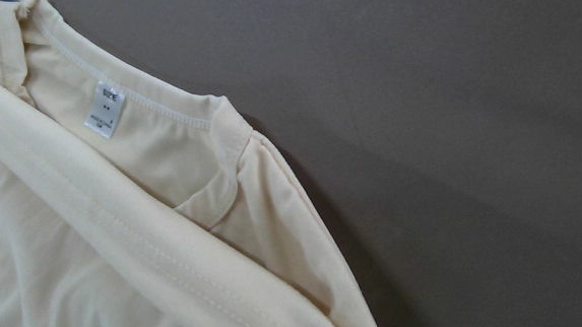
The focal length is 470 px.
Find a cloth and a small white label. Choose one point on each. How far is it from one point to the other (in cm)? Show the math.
Cloth: pixel (177, 277), depth ≈ 20.2 cm
Small white label: pixel (103, 118), depth ≈ 25.4 cm
Gap in the image plane ≈ 9.3 cm
Depth gap = 25.4 - 20.2 = 5.2 cm
Straight-line distance = √(gap in the image plane² + depth gap²) = √(9.3² + 5.2²) = 10.7 cm
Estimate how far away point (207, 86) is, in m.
0.231
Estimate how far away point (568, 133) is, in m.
0.173
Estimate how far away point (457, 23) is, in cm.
18.7
